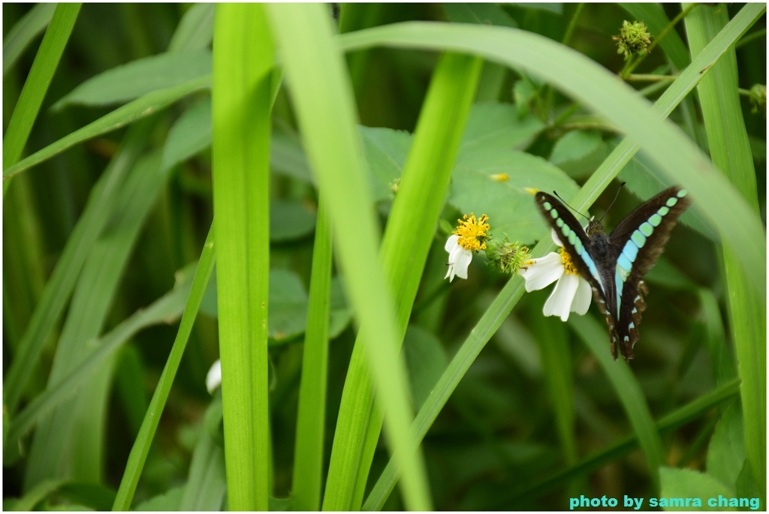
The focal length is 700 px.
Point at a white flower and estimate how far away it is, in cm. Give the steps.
Location: (564, 280)
Edges: (541, 257), (580, 315)
Span in pixels = sqrt((580 - 541)**2 + (315 - 257)**2) = 70 px
Physical span ~ 1.9 cm
Depth = focal length * physical span / span in pixels = 700 * 1.9 / 70 = 19.0 cm
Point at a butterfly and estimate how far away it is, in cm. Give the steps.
Location: (618, 257)
Edges: (615, 359), (629, 214)
Span in pixels = sqrt((629 - 615)**2 + (359 - 214)**2) = 146 px
Physical span ~ 4.1 cm
Depth = focal length * physical span / span in pixels = 700 * 4.1 / 146 = 19.7 cm
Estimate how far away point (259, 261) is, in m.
0.17
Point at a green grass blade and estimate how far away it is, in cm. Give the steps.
Location: (243, 242)
Edges: (239, 4), (247, 507)
Span in pixels = sqrt((247 - 239)**2 + (507 - 4)**2) = 503 px
Physical span ~ 11.8 cm
Depth = focal length * physical span / span in pixels = 700 * 11.8 / 503 = 16.4 cm
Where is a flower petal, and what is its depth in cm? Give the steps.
Location: (562, 297)
Edges: (553, 315), (573, 275)
Span in pixels = sqrt((573 - 553)**2 + (315 - 275)**2) = 45 px
Physical span ~ 1.2 cm
Depth = focal length * physical span / span in pixels = 700 * 1.2 / 45 = 18.7 cm
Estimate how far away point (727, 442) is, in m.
0.20
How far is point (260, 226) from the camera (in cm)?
16.6
